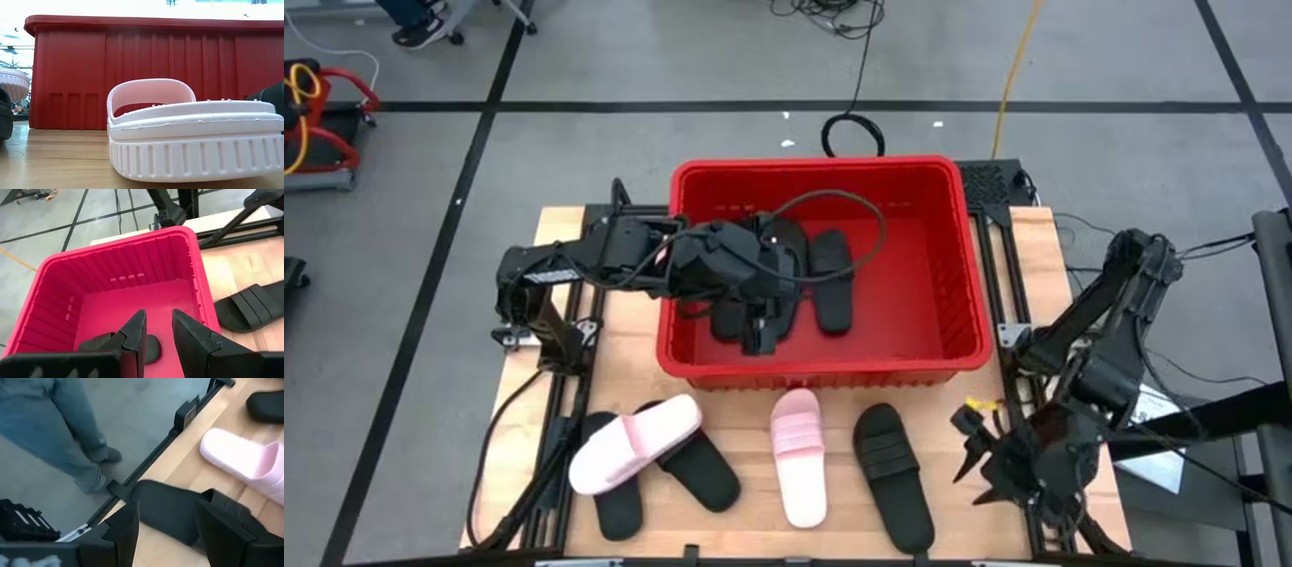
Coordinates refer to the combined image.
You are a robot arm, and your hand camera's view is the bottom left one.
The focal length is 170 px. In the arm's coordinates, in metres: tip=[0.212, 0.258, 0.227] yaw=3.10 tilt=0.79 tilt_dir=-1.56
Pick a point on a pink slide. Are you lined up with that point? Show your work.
Pink slide: at (262, 466)
Spot straight below the gripper: (162, 538)
Error right in the picture ≈ 0.195 m
Error up in the picture ≈ 0.128 m
Picture right, in the arm's axes = (cos(yaw), sin(yaw)) = (cos(3.10), sin(3.10)) = (-0.999, 0.042)
Picture up, in the arm's axes = (-sin(yaw), cos(yaw)) = (-0.042, -0.999)
Move = error right · picture right + error up · picture up = 0.195 · (-0.999, 0.042) + 0.128 · (-0.042, -0.999) = (-0.200, -0.120) m
Goal = tip + move = (0.212, 0.258) + (-0.200, -0.120) = (0.012, 0.138) m
Distance to move = √((-0.200)² + (-0.120)²) = 0.233 m
Lined up (within 0.02 m)? 0.233 ≥ 0.02, so no
